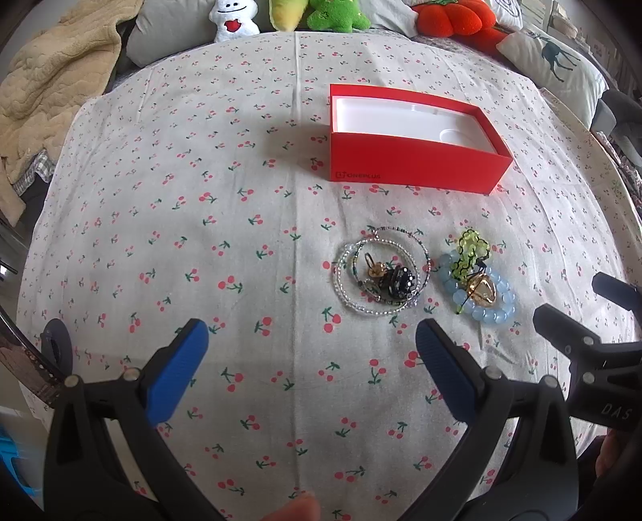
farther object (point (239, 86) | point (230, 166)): point (239, 86)
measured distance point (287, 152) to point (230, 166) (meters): 0.06
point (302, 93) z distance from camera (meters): 0.28
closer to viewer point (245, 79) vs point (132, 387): point (132, 387)
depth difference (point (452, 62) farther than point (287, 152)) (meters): 0.10
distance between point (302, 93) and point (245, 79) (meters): 0.11
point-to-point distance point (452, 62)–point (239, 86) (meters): 0.44
